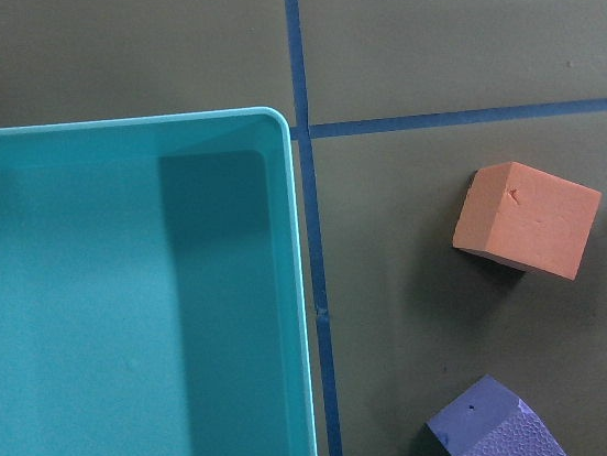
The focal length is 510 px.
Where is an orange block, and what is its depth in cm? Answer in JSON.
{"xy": [526, 218], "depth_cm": 33.0}
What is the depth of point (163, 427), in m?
0.38
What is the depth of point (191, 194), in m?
0.38
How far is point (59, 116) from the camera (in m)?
0.38
